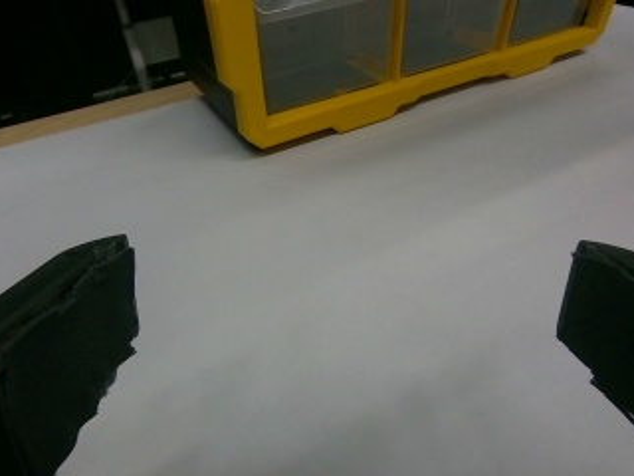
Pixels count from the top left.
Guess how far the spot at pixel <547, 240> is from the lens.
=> 245 mm
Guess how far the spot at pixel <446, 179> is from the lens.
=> 293 mm
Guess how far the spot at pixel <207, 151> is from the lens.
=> 332 mm
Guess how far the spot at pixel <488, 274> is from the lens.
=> 227 mm
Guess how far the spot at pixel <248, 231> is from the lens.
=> 260 mm
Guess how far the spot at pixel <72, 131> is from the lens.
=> 365 mm
